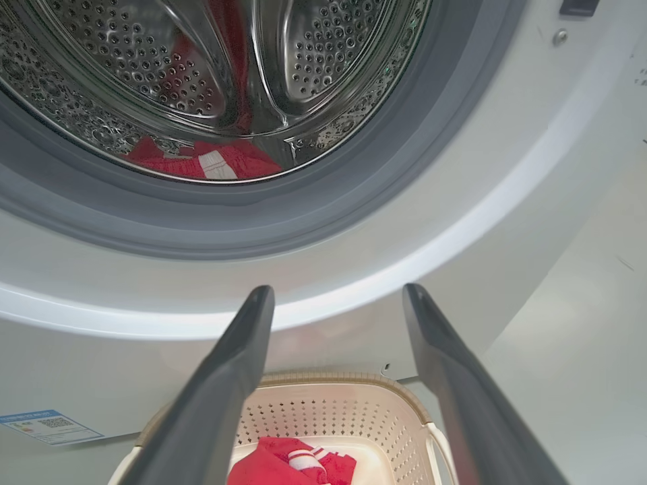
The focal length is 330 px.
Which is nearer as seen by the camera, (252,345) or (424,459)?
(252,345)

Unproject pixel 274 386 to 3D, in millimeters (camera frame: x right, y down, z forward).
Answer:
(-50, 152, 348)

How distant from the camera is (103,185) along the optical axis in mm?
224

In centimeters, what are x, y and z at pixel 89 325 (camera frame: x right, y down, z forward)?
(-17.8, 6.3, 25.2)

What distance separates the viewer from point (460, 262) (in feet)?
0.920

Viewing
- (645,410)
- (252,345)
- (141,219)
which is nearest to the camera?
(252,345)

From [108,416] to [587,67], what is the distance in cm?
52.4

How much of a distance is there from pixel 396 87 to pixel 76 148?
22.4cm

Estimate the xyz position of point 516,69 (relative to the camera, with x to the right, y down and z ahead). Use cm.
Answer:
(11.3, -10.1, 18.5)

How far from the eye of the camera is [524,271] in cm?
31.7

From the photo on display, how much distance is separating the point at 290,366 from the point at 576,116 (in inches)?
13.03

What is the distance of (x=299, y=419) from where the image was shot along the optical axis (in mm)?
387

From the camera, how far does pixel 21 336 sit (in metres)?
0.238

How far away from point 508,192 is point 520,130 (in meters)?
0.047

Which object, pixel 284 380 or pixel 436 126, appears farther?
pixel 284 380

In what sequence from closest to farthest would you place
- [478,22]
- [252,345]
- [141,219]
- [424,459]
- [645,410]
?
1. [252,345]
2. [478,22]
3. [141,219]
4. [424,459]
5. [645,410]

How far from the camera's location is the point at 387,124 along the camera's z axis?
22.5cm

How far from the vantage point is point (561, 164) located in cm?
22.1

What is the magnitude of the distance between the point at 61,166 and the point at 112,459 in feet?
1.295

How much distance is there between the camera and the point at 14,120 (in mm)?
194

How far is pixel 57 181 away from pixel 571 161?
33.5 cm

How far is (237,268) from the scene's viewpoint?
10.29 inches
